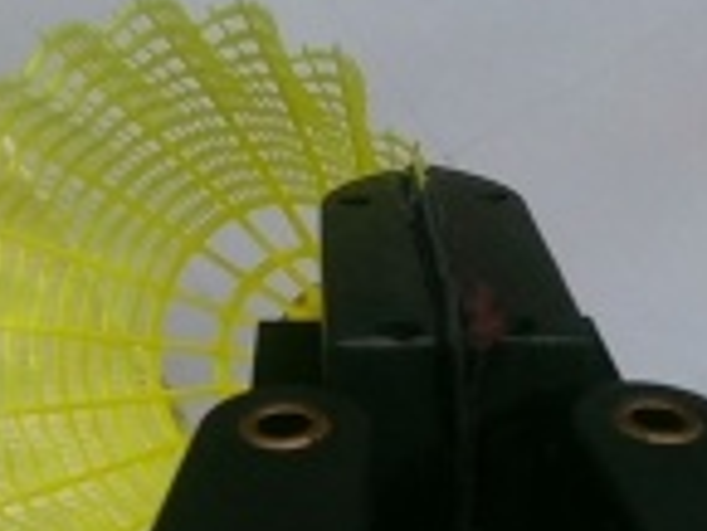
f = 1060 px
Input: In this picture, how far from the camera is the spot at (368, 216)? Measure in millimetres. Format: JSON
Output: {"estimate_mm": 121}
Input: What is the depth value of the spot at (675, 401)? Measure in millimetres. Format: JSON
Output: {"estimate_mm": 82}
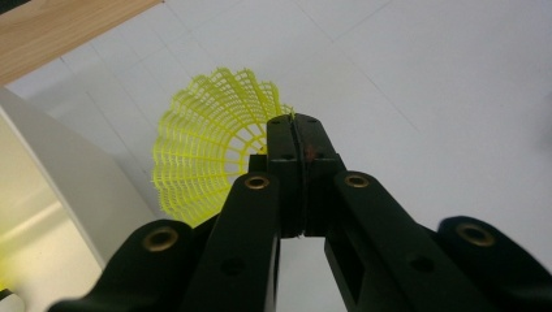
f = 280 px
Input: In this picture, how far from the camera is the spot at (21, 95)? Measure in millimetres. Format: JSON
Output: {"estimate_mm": 271}
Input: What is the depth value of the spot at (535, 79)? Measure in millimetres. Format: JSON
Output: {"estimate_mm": 323}
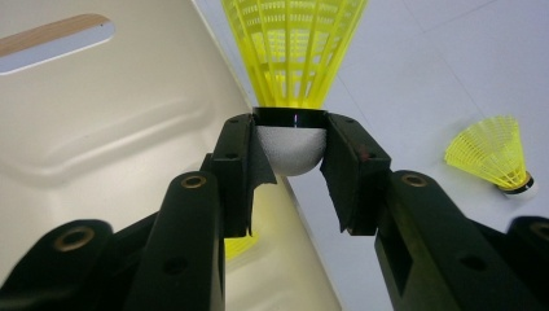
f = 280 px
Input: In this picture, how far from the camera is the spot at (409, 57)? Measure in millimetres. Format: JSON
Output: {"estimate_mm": 309}
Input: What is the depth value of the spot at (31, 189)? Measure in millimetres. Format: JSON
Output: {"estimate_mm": 240}
